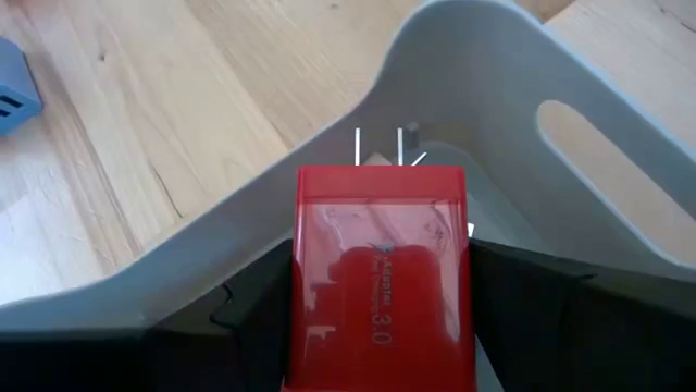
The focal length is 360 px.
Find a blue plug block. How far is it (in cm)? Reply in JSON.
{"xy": [20, 101], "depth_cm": 21.3}
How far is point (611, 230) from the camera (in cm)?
11.3
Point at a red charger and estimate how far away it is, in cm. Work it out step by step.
Location: (383, 330)
Edges: (293, 278), (469, 278)
Apparent size = 469 - 293 = 176 px
True size: about 4.3 cm
Distance from the camera = focal length * true size / apparent size = 360 * 4.3 / 176 = 8.8 cm
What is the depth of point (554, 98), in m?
0.099
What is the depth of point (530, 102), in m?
0.108
